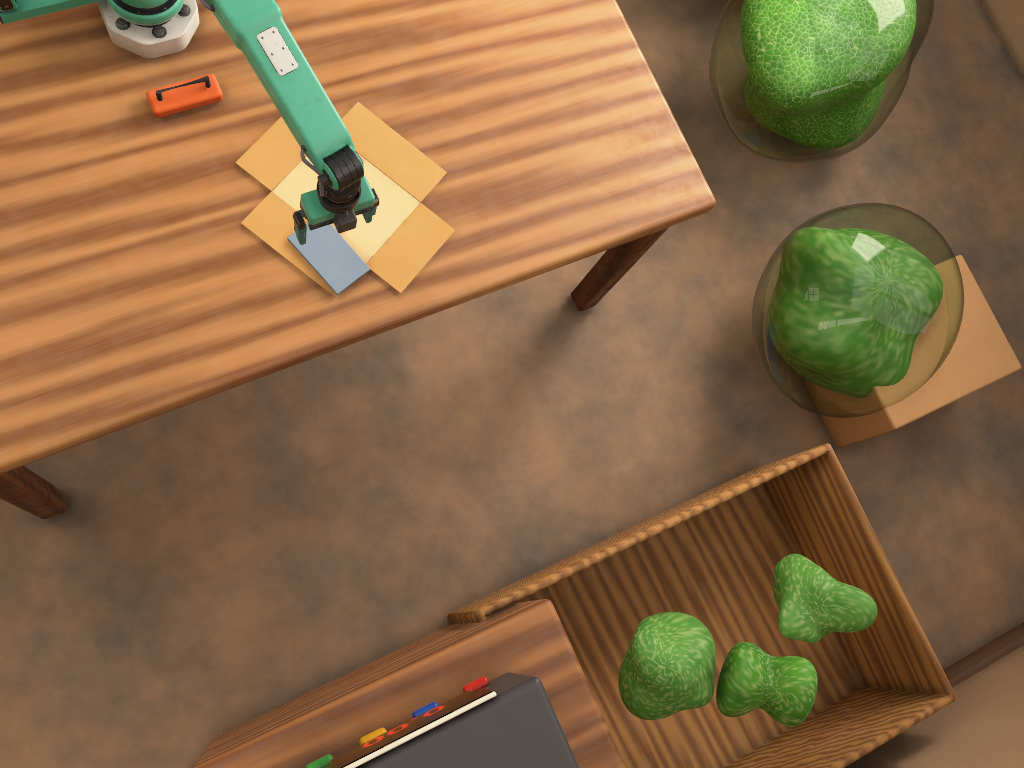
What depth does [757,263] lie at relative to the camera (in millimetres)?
2838

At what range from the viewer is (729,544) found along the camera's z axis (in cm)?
257.3

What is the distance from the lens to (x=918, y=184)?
119.58 inches

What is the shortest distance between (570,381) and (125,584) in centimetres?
121.1

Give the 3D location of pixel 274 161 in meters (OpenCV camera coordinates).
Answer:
(-0.444, -0.416, 1.817)

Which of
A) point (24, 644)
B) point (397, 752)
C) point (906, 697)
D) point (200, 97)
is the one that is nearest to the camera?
point (397, 752)

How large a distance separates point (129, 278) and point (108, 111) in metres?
0.325

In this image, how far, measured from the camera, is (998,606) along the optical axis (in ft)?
8.986

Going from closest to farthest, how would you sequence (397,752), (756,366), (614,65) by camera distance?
(397,752) < (614,65) < (756,366)

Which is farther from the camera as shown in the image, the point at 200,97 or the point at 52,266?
the point at 200,97

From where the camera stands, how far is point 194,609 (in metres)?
2.271

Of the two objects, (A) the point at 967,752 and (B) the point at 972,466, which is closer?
(A) the point at 967,752

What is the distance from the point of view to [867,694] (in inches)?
97.78

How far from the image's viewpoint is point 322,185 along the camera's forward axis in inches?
57.32

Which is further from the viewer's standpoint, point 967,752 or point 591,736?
point 967,752

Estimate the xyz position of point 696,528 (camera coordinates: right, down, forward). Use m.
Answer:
(0.487, 0.381, 2.564)

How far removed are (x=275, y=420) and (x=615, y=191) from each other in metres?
1.036

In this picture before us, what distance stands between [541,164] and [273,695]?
135.5cm

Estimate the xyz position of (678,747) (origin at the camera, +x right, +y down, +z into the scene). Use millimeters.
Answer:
(413, 903, 2413)

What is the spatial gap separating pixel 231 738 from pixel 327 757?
38.1 centimetres

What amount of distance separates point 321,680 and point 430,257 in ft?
3.561

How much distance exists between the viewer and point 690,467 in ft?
8.645

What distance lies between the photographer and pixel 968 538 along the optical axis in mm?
2771
